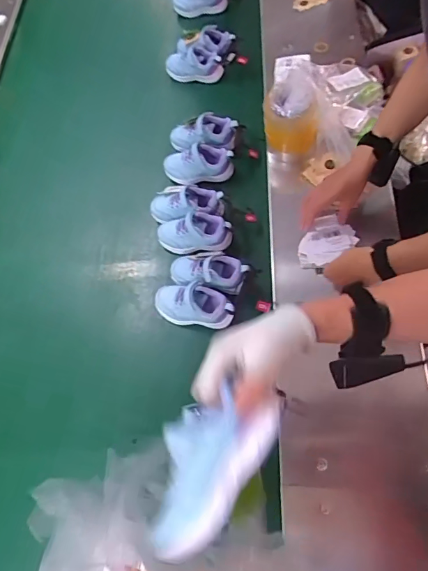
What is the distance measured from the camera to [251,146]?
3.080 feet

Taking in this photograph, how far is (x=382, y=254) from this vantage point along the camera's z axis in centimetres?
58.4

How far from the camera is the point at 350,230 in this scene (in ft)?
2.60

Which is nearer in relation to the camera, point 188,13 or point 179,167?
point 179,167

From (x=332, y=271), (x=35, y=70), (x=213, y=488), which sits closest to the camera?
(x=213, y=488)

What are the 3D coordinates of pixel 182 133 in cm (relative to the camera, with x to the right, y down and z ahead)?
(-7.1, -34.7, 96.4)

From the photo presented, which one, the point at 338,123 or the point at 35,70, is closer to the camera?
the point at 338,123

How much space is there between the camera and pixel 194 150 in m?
0.92

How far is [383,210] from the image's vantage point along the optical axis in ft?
2.65

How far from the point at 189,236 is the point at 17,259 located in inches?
16.16

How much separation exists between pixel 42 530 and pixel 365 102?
3.121 ft

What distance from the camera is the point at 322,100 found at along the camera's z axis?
84.5 centimetres

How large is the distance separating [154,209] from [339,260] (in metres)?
0.42

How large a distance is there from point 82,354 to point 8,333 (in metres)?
0.17

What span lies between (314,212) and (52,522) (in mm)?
654

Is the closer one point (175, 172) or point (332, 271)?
point (332, 271)

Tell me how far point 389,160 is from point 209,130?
39.3 cm

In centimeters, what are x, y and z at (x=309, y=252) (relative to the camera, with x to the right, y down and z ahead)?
(17.7, -6.2, 78.3)

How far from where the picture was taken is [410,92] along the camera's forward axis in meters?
0.69

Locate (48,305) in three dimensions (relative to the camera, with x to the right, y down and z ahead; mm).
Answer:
(-349, 42, 888)

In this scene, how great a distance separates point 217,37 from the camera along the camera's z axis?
106.1 centimetres

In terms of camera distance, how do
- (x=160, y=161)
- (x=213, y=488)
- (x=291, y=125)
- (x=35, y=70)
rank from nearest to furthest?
(x=213, y=488) < (x=291, y=125) < (x=160, y=161) < (x=35, y=70)

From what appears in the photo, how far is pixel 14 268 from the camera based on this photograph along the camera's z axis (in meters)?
0.94
